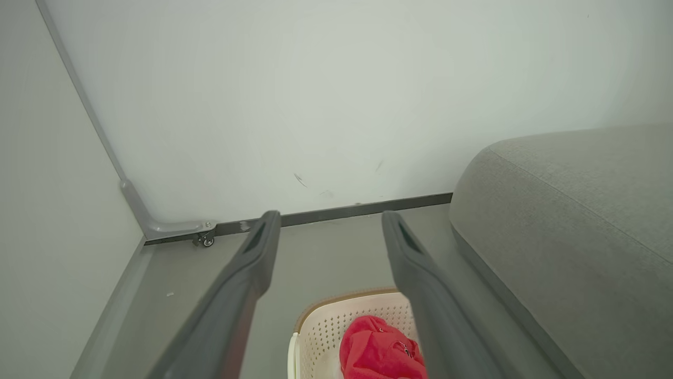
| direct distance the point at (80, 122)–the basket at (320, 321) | 72 cm |
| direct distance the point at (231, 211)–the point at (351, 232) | 41 cm |
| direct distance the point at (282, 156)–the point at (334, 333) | 50 cm |
